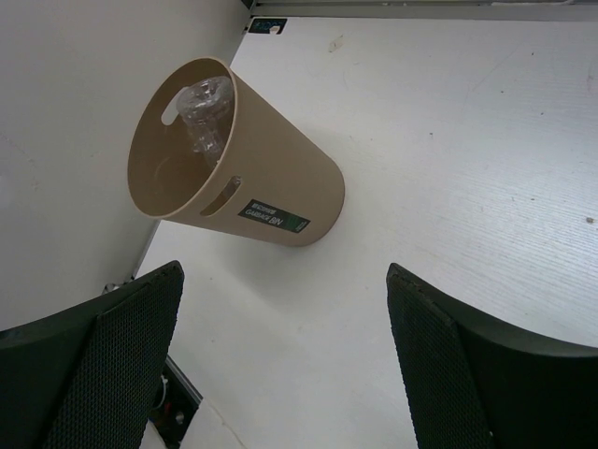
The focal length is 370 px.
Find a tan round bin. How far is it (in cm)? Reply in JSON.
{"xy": [290, 195], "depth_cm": 44.3}
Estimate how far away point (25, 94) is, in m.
0.623
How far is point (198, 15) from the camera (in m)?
0.781
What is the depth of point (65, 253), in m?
0.781
